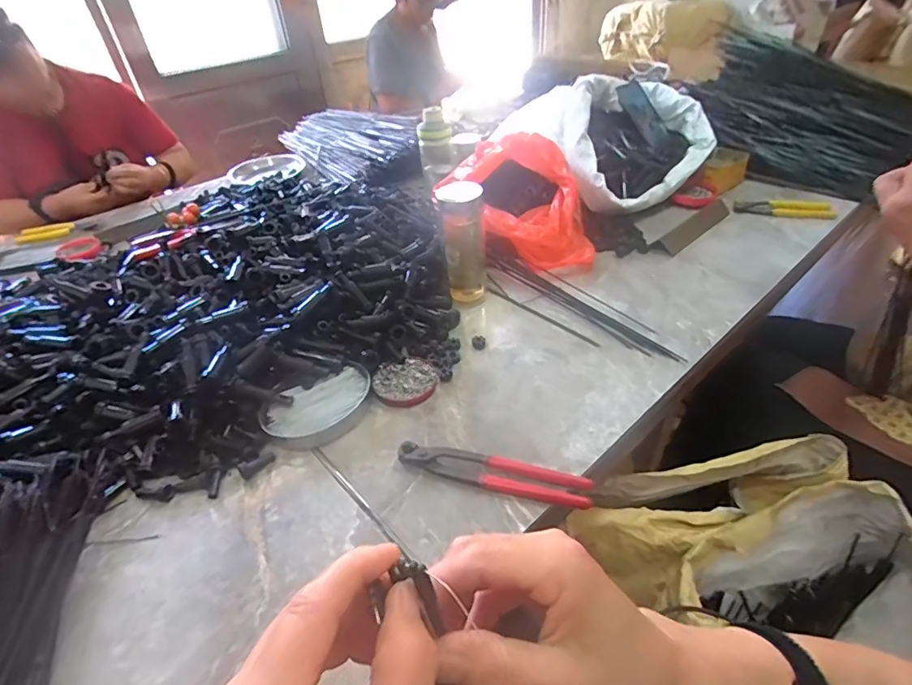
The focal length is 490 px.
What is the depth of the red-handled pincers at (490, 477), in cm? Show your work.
Edges: (398, 457), (592, 501)
True size ≈ 20.8 cm
Apparent size = √((592 − 398)² + (501 − 457)²) = 199 px
Distance = focal length × true size / apparent size = 490 × 20.8 / 199 = 51.2 cm
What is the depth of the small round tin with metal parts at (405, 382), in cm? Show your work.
Edges: (371, 382), (438, 382)
True size ≈ 8.6 cm
Apparent size = 438 − 371 = 67 px
Distance = focal length × true size / apparent size = 490 × 8.6 / 67 = 62.9 cm
